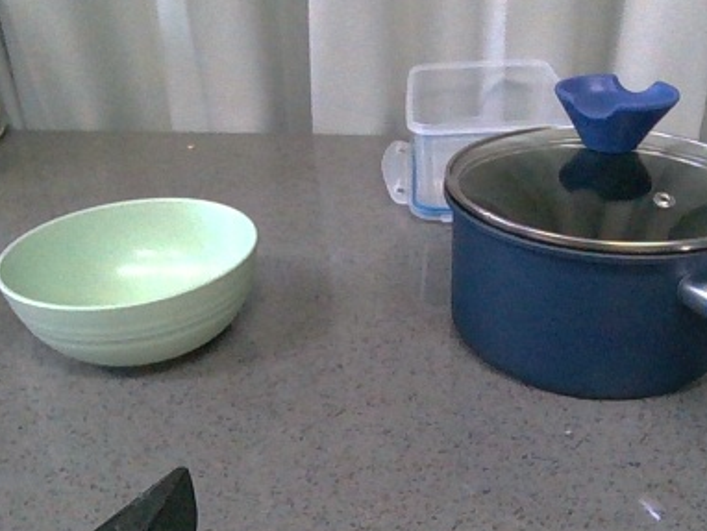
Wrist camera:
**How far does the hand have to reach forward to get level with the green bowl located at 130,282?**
327mm from the fingertips.

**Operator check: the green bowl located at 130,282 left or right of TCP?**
Left, as far as I can tell.

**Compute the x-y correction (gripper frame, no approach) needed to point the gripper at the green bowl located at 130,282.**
Move the gripper 190mm to the left and 134mm down.

